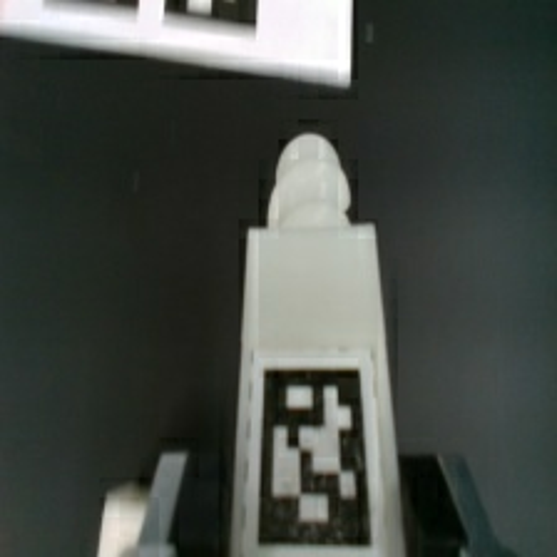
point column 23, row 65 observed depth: 20 centimetres
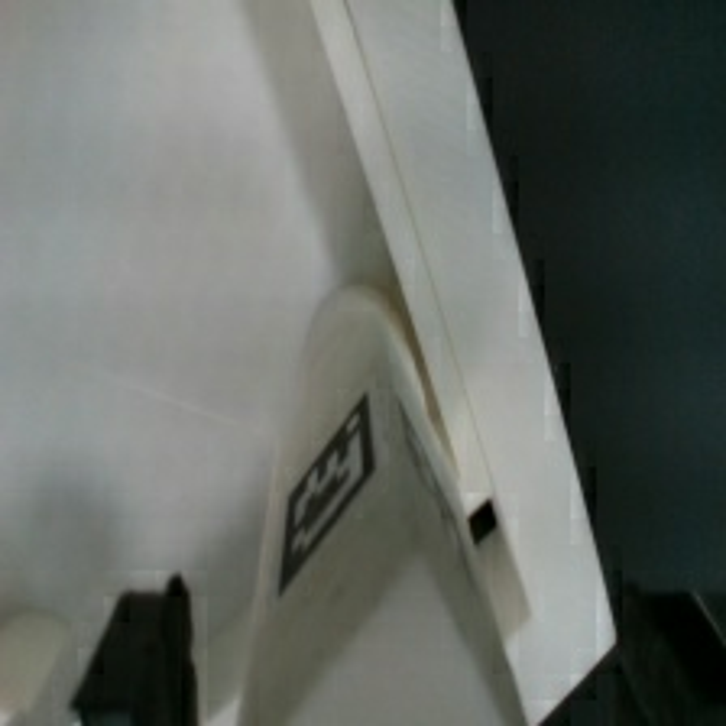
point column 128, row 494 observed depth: 16 centimetres
